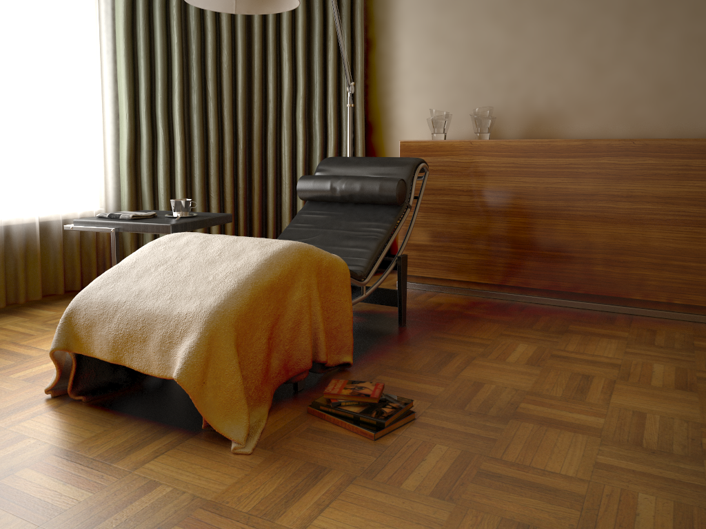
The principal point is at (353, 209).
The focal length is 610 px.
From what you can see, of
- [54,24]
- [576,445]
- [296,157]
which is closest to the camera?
[576,445]

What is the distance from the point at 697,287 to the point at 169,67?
3130 mm

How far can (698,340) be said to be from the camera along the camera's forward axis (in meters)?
2.69

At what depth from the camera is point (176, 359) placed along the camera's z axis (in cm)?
170

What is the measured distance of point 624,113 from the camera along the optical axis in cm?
346

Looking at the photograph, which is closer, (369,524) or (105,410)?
(369,524)

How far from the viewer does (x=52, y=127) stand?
10.7ft

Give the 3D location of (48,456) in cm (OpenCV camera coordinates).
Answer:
(-82, 67, 164)

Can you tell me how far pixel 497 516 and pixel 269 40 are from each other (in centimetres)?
311

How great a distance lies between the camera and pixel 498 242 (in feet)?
11.2

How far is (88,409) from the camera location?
6.38 feet

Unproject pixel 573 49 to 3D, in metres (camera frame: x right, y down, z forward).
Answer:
(1.29, -0.93, 3.56)

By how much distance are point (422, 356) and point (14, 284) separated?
2.14 metres

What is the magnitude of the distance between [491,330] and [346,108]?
1.79 metres

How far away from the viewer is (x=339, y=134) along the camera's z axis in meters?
4.02

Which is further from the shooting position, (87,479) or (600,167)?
(600,167)

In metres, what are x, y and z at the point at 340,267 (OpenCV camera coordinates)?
(-0.05, 0.22, 2.33)

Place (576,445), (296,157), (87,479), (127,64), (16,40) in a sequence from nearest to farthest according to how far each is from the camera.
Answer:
(87,479)
(576,445)
(16,40)
(127,64)
(296,157)

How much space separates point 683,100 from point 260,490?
3.01 m

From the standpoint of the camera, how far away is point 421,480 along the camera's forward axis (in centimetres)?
153

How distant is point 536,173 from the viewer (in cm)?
328

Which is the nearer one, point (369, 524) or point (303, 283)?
point (369, 524)

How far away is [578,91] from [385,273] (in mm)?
1726
